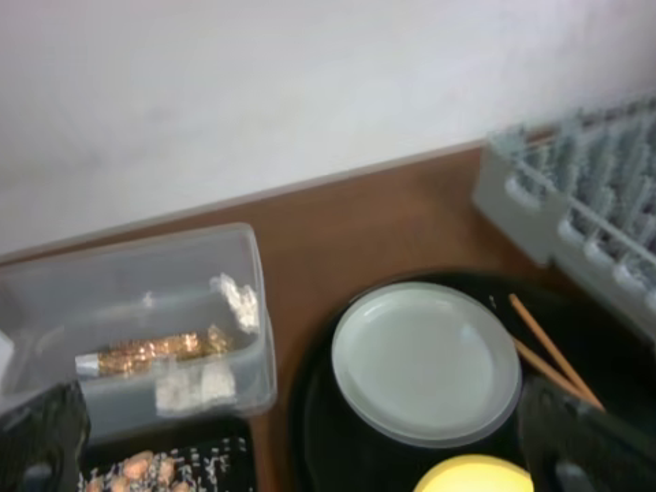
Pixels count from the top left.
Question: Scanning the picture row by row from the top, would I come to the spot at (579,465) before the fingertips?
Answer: no

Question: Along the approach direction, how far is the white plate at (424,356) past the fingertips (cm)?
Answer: 30.9

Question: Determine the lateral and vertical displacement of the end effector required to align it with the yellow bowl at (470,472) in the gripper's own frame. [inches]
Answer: 5.2 right; 9.6 down

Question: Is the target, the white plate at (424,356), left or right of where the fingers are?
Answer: right

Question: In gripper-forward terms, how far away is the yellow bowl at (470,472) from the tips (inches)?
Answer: 6.6

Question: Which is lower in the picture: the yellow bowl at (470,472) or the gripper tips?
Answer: the yellow bowl at (470,472)

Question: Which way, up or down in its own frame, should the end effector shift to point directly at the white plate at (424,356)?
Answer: down

